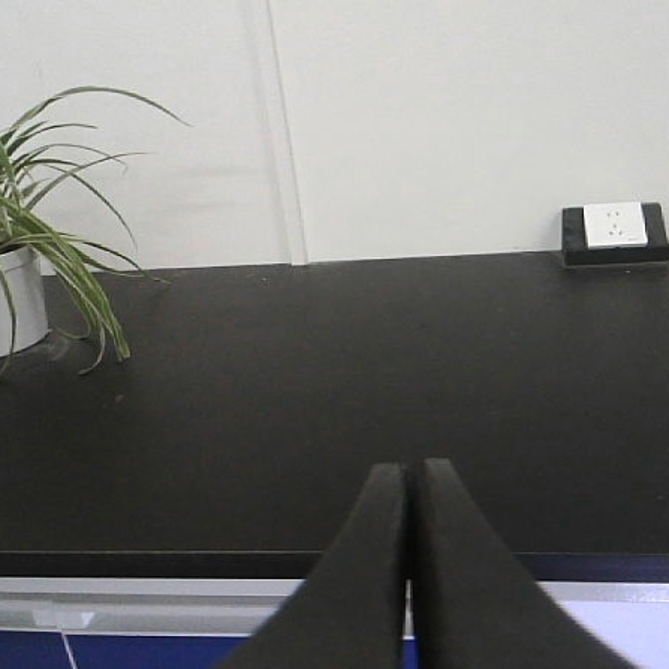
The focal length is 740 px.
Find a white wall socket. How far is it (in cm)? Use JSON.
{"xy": [614, 223], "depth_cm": 110.4}
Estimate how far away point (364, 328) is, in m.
0.931
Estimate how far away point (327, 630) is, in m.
0.071
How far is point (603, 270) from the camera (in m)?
1.066
